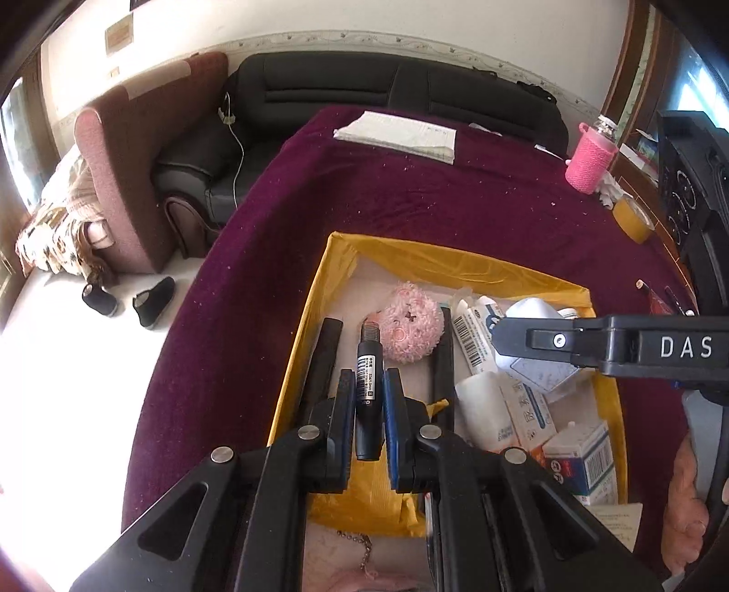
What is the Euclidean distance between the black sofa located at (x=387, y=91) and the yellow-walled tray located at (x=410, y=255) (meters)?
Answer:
Roughly 1.284 meters in a straight line.
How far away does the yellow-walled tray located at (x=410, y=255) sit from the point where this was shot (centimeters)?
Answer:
The depth is 19.1 centimeters.
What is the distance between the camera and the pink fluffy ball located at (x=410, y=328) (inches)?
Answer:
Roughly 6.4 inches.
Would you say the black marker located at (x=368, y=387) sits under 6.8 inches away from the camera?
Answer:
Yes
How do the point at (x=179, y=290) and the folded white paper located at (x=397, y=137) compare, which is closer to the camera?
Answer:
The folded white paper located at (x=397, y=137).
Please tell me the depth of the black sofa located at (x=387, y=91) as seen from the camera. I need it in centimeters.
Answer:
Roughly 101.8 centimeters from the viewpoint.
